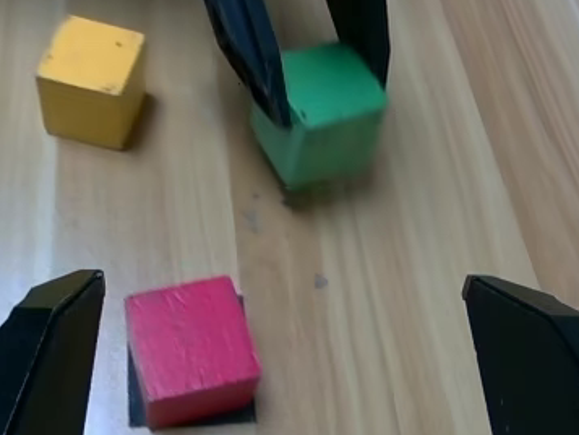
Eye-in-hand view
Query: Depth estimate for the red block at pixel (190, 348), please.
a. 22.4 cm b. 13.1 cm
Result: a. 22.4 cm
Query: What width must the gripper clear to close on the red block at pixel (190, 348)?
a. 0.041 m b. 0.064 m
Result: a. 0.041 m
